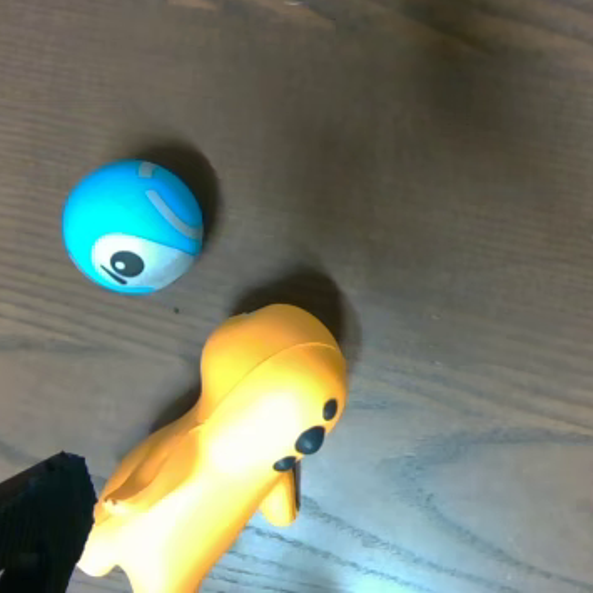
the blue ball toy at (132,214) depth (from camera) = 21.8 centimeters
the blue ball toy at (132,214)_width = 5.5 centimeters
